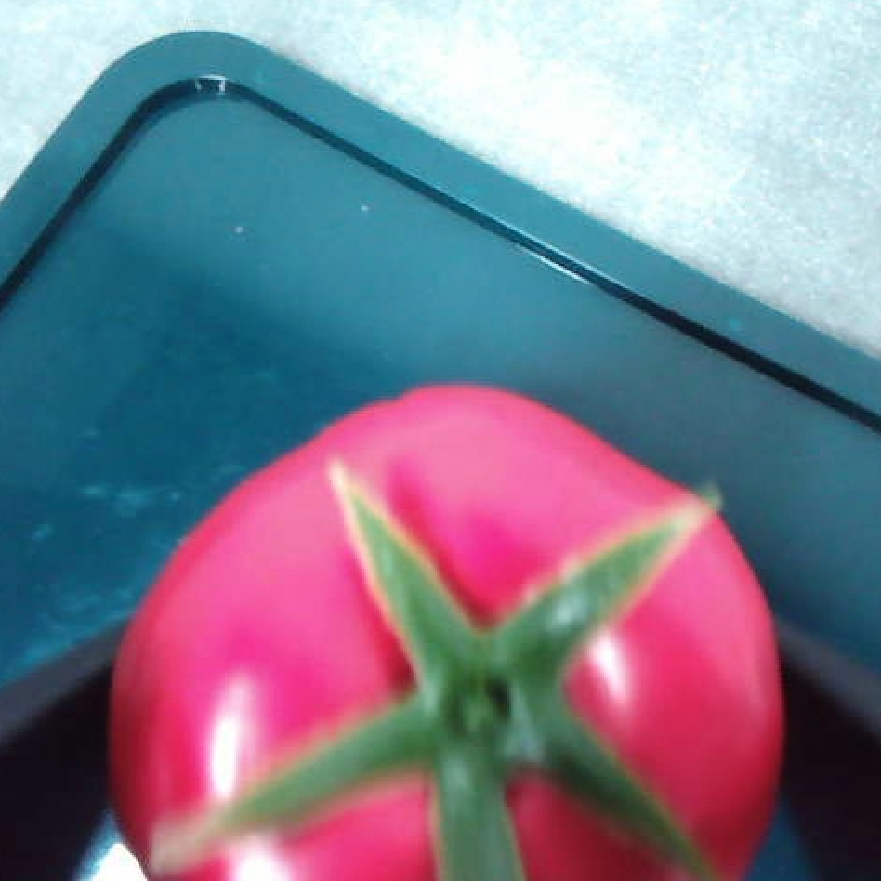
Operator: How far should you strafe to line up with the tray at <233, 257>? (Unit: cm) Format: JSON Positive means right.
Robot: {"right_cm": -4.4}
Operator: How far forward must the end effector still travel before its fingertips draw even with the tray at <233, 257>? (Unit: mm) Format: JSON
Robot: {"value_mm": 65}
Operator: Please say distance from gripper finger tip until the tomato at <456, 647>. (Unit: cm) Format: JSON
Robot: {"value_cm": 4.1}
